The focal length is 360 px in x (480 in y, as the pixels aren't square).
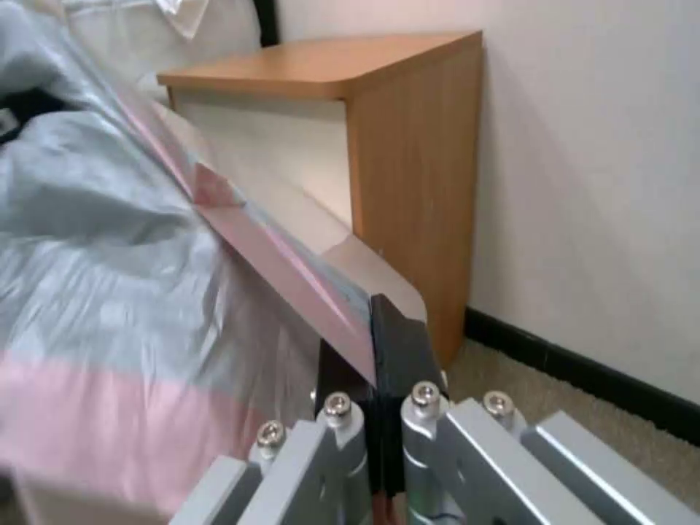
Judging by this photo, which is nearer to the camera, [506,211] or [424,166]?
[424,166]

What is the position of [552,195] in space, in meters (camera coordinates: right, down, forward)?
(0.314, -0.082, 0.549)

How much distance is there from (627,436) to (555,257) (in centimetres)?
23.3

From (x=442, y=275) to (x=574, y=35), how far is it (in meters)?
0.310

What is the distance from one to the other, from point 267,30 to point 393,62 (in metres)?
0.527

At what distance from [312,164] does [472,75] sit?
0.293 m

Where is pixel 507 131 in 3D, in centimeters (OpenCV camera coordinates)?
(24.9, -16.0, 56.2)

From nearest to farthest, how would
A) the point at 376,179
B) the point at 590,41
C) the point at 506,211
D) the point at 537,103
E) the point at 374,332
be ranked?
the point at 374,332, the point at 376,179, the point at 590,41, the point at 537,103, the point at 506,211

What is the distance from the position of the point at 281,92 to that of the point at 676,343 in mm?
598

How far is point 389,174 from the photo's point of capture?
0.412m

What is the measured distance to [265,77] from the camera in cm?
37.3

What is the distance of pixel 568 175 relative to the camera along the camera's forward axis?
1.721 feet

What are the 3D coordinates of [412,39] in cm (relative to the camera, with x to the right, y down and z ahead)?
(9.3, -25.9, 53.8)

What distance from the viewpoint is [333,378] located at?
0.327 feet

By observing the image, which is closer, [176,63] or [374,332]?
[374,332]

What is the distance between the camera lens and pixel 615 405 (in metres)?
0.582

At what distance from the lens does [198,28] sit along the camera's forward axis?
64.4cm

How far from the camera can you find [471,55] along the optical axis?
516 mm

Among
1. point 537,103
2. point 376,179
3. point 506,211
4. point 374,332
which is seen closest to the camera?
point 374,332

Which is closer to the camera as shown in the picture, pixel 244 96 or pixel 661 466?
pixel 244 96

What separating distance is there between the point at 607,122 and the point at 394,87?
31.0 cm

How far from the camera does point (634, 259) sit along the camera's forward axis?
50.3cm

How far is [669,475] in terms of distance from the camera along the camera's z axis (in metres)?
0.502
